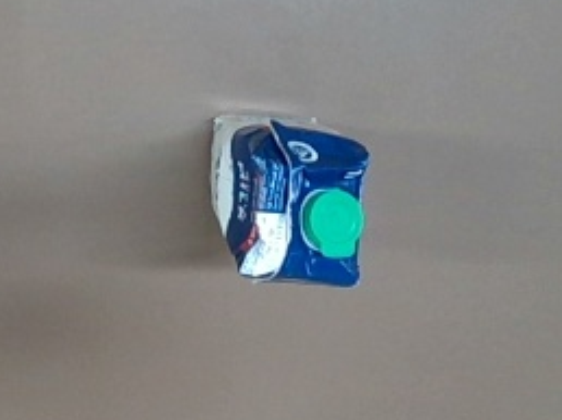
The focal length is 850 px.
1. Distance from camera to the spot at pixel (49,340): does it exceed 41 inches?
Nope.
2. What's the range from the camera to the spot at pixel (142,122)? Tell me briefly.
Looks like 24.2 inches.
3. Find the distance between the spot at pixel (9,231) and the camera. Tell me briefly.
Somewhere near 24.1 inches.
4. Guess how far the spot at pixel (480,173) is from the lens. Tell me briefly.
Around 25.9 inches.
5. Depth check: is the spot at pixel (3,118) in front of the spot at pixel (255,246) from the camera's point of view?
Nope.
